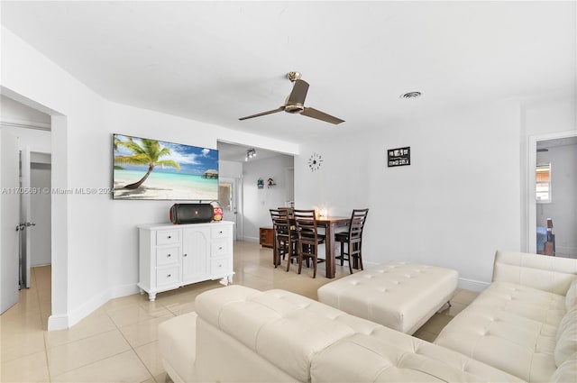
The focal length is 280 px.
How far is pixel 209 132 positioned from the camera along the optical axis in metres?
4.17

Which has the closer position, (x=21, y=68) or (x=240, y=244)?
(x=21, y=68)

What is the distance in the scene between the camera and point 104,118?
3162 mm

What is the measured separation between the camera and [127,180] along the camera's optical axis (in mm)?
3332

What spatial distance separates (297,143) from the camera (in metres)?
5.69

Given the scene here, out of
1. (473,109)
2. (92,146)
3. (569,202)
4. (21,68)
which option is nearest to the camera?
(21,68)

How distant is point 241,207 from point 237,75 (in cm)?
595

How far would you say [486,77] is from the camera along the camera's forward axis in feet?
8.82

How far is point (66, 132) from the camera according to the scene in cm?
255

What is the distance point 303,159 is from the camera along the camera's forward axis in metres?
5.71

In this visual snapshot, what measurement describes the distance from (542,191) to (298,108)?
15.4 feet

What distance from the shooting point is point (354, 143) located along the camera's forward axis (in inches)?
192

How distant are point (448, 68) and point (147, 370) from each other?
11.1 ft

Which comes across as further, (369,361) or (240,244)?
(240,244)

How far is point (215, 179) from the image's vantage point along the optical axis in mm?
4125

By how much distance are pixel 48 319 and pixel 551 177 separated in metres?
7.33

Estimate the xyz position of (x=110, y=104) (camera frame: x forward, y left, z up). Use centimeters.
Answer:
(325, 209, 101)

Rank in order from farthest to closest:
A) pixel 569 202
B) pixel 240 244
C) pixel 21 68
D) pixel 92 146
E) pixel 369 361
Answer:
1. pixel 240 244
2. pixel 569 202
3. pixel 92 146
4. pixel 21 68
5. pixel 369 361

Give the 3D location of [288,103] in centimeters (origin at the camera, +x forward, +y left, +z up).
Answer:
(247, 0, 79)

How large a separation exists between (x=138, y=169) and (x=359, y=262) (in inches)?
137

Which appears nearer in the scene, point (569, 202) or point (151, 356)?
point (151, 356)

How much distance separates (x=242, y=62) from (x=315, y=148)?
10.7 feet

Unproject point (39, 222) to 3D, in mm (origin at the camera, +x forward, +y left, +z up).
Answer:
(4680, 4199, -516)
